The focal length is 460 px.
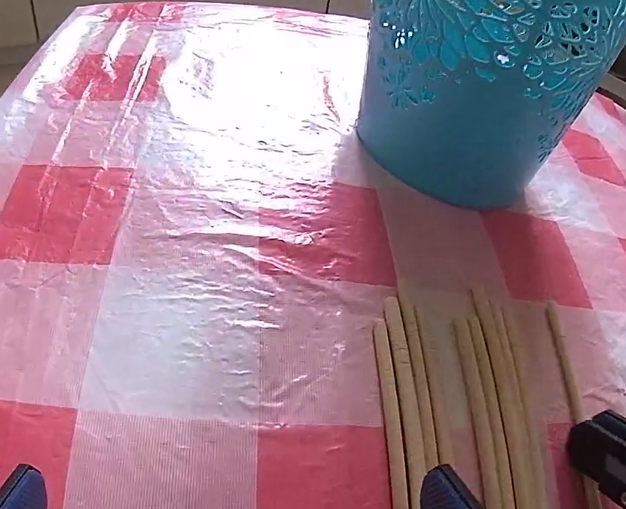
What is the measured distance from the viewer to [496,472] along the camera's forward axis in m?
0.137

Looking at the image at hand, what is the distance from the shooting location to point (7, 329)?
0.428ft

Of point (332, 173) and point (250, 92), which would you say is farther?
point (250, 92)

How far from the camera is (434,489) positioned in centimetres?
10.0

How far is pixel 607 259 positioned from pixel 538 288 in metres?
0.073

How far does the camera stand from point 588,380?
6.72 inches

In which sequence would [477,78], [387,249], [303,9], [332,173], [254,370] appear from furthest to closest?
[303,9], [332,173], [387,249], [477,78], [254,370]

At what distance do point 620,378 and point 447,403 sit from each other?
0.333ft

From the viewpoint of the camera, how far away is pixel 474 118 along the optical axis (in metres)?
0.182

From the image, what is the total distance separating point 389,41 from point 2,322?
7.46 inches

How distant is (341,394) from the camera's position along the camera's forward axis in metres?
0.144

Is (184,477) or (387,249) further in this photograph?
(387,249)

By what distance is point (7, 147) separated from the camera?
0.185m

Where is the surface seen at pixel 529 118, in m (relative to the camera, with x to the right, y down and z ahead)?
(0.092, -0.060, 0.176)

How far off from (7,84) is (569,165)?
4.106ft

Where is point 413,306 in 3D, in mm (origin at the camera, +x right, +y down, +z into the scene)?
(39, 19, 175)

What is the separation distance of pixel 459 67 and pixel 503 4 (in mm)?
35

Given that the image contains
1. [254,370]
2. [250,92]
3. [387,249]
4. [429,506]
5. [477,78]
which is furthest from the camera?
[250,92]

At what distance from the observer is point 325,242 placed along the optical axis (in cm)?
18.5

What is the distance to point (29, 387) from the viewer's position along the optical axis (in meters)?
0.120

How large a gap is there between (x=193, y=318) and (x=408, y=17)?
0.146 metres

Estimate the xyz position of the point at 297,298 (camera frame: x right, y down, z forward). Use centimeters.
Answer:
(-0.5, 1.6, 16.5)

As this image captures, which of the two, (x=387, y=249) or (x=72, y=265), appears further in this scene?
(x=387, y=249)
